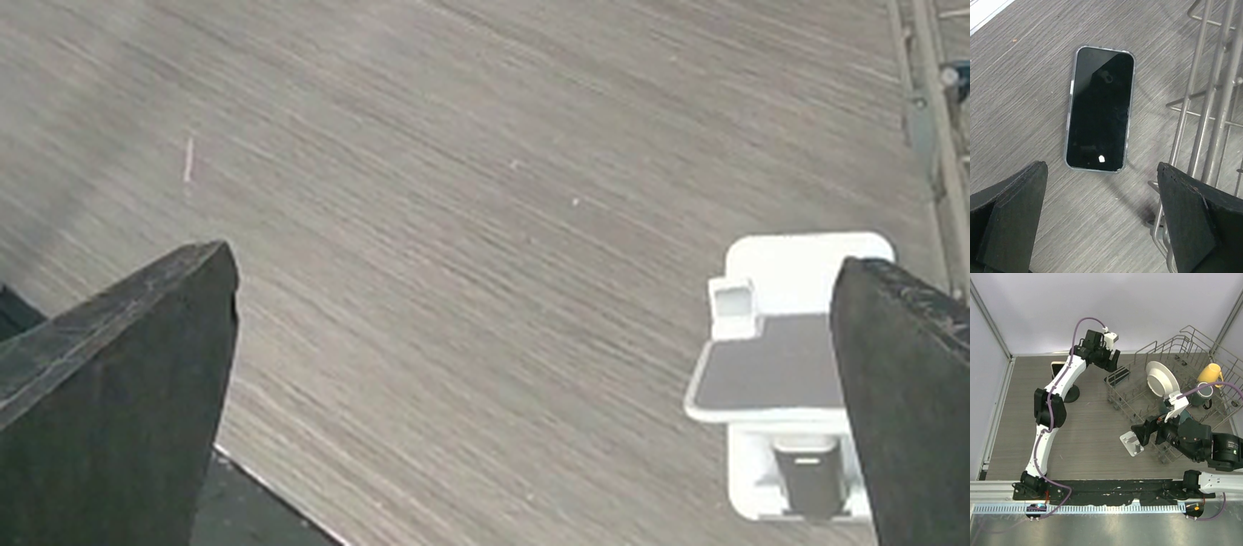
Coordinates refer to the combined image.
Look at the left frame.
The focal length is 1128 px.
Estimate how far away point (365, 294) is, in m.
0.501
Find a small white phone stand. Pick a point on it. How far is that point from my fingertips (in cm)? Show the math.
Where the fingertips would meet: pixel (527, 288), depth ≈ 14.9 cm
Small white phone stand: pixel (790, 383), depth ≈ 33.7 cm
Ahead = object depth - fingertip depth = 33.7 - 14.9 = 18.8 cm
Right of the fingertips ≈ 7.5 cm
Down from the fingertips ≈ 5.2 cm
Total distance = sqrt(ahead^2 + right^2 + down^2) = sqrt(18.8^2 + 7.5^2 + 5.2^2) = 20.9 cm
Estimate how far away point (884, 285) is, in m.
0.130
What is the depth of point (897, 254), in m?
0.445
